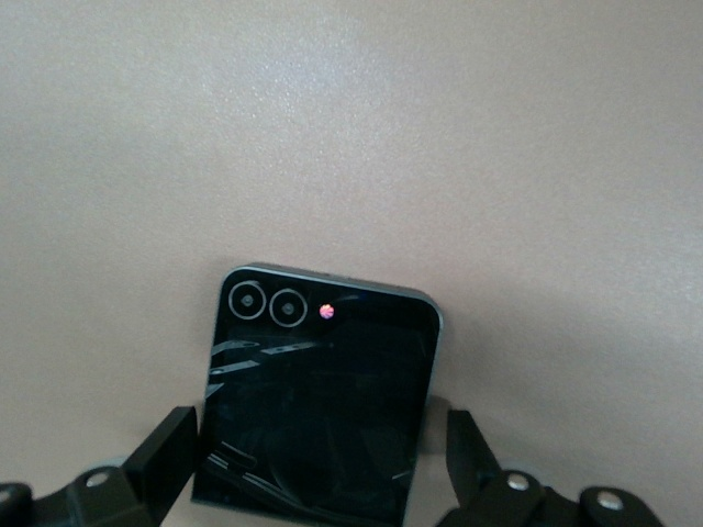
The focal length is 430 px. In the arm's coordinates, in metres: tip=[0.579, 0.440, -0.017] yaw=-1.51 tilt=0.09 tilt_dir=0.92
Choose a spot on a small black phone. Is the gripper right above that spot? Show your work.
Small black phone: pixel (319, 396)
Where the gripper would land: (326, 419)
Offset right in the picture ≈ 0.001 m
Offset up in the picture ≈ 0.018 m
Picture right, in the arm's axes = (cos(yaw), sin(yaw)) = (cos(-1.51), sin(-1.51)) = (0.061, -0.998)
Picture up, in the arm's axes = (-sin(yaw), cos(yaw)) = (0.998, 0.061)
Move = offset right * picture right + offset up * picture up = 0.001 * (0.061, -0.998) + 0.018 * (0.998, 0.061) = (0.018, 0.000) m
New position = tip + move = (0.579, 0.440) + (0.018, 0.000) = (0.597, 0.440) m
Distance to move = sqrt(0.018^2 + 0.000^2) = 0.018 m
Lined up (within 0.02 m)? 0.018 < 0.02, so yes
